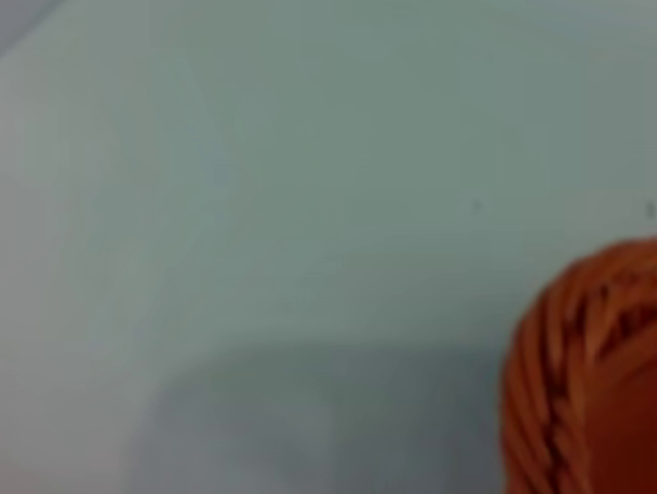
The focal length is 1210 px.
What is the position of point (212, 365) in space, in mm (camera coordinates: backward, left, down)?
(-325, 31, 32)

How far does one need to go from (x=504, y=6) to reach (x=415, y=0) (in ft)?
0.095

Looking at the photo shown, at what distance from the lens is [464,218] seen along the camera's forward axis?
0.348 meters

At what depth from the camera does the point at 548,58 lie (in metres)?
0.379

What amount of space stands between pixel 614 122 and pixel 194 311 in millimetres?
139

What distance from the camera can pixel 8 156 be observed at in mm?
365

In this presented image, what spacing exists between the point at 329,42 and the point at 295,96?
0.024m

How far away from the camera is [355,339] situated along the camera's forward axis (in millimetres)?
328

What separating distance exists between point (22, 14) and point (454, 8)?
0.451ft

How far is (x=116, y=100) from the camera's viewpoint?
14.76 inches

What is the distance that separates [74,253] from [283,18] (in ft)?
0.346

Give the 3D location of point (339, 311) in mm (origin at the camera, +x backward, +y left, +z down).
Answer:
(-333, -3, 18)

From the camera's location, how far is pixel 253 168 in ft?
1.178

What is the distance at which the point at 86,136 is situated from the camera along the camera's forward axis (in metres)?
0.368

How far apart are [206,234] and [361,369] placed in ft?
0.203

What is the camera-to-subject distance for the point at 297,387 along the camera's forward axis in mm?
321

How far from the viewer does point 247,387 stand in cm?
32.2

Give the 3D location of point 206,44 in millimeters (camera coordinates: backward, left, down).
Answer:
(-385, 39, -65)
